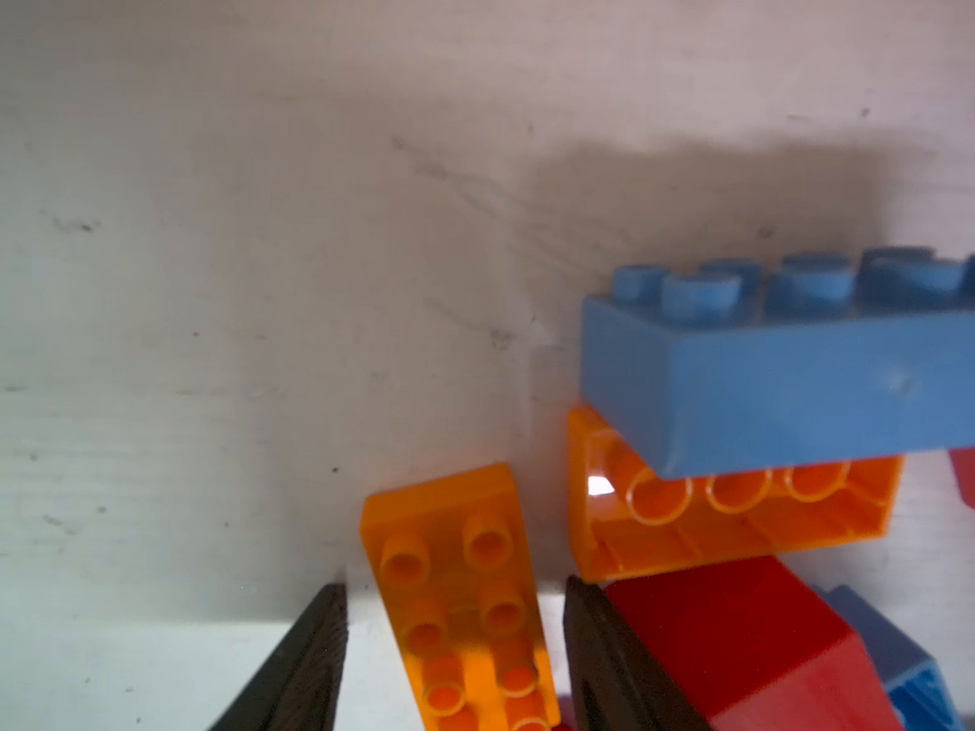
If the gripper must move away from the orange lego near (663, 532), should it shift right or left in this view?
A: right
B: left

B

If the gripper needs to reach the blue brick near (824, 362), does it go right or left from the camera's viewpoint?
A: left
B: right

B

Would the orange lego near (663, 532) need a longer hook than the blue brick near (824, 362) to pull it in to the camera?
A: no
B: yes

B

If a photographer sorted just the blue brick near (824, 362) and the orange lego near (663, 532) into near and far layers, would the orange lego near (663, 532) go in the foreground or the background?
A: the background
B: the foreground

A

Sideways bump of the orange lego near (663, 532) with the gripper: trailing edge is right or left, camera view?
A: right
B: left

B

